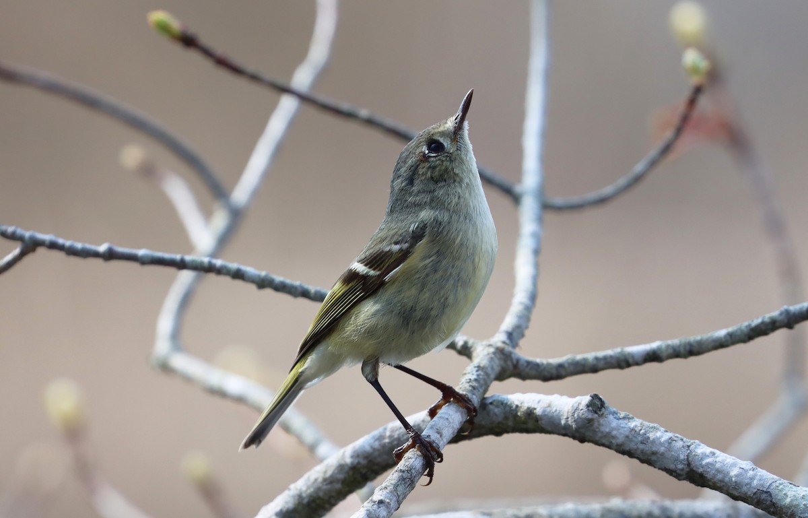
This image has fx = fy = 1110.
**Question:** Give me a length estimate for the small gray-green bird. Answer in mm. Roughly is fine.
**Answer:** 100

